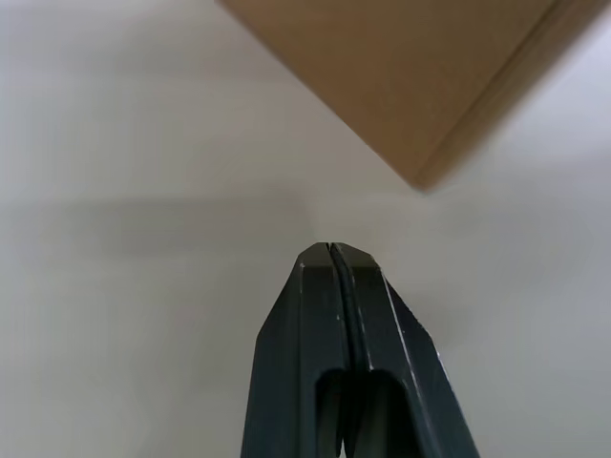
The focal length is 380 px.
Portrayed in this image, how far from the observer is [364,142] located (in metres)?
0.13

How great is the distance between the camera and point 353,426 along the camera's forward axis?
0.06 meters

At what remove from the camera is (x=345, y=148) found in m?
0.13

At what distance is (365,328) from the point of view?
0.202ft

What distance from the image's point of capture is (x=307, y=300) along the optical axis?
0.07 metres

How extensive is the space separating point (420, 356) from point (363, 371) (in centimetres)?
1.0

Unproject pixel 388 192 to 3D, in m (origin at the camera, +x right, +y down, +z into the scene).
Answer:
(0.028, -0.012, 0.122)

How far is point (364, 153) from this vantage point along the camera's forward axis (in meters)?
0.13

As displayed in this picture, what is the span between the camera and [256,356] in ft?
0.21

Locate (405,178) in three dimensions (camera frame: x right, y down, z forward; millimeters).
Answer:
(34, -17, 125)

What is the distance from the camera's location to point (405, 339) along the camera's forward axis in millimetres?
62

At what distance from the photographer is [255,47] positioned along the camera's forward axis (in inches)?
6.01

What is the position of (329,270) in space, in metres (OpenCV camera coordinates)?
(0.005, 0.008, 0.073)

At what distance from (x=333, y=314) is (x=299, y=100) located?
0.10 meters
